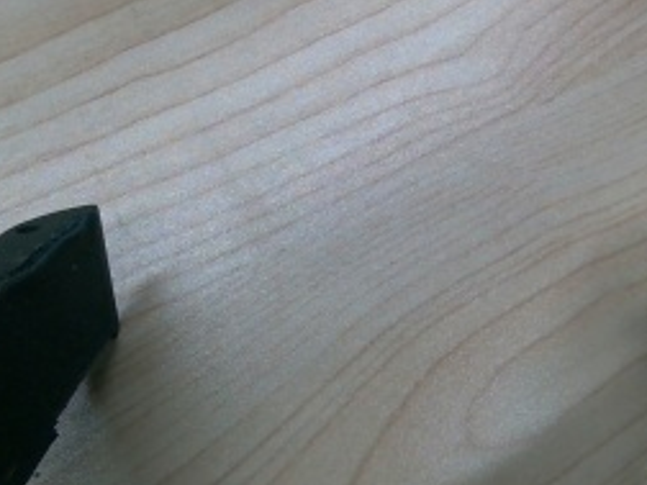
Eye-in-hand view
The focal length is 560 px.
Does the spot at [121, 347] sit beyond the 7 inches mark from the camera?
no

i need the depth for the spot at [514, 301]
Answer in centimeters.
9.6

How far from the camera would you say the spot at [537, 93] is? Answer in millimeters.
112

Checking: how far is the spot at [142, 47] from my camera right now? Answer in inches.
4.7

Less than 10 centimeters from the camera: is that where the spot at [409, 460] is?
yes

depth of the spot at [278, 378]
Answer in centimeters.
9.2

